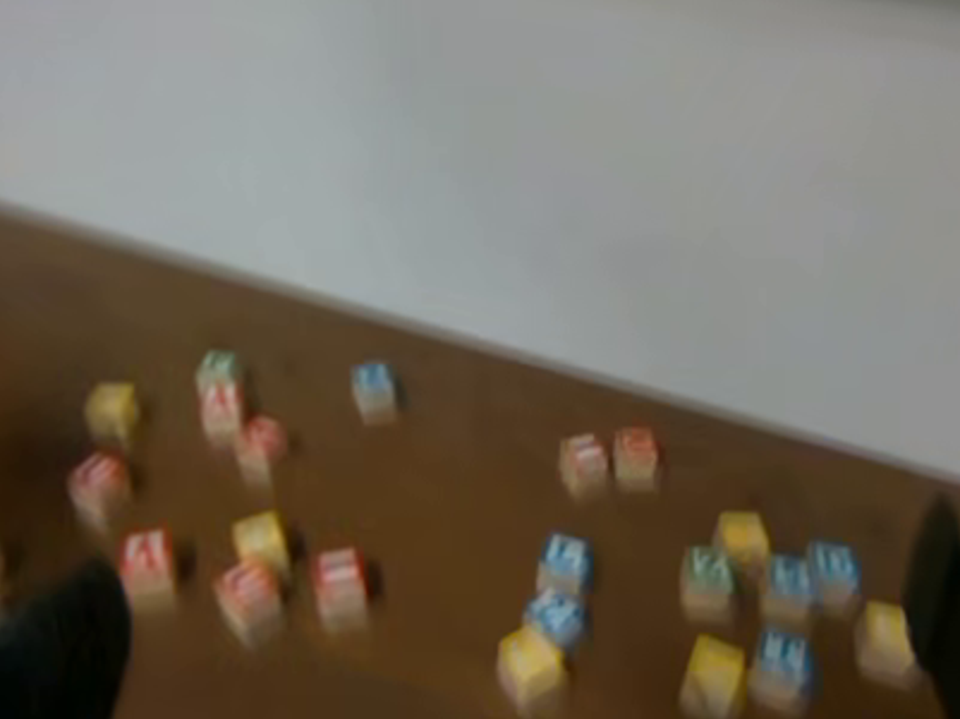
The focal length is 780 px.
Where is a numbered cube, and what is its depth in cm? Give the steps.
Pixel: (377, 399)
Endpoints: (374, 363), (374, 423)
Apparent span = 423 - 363 = 60 px
True span ≈ 5.4 cm
Distance from the camera = focal length × true span / apparent span = 780 × 5.4 / 60 = 70.2 cm
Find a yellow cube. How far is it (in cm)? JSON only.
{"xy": [259, 535], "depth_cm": 54.4}
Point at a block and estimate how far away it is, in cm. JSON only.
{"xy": [717, 667], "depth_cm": 48.2}
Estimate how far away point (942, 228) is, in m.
0.568
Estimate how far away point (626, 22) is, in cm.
57.1
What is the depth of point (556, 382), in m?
0.749
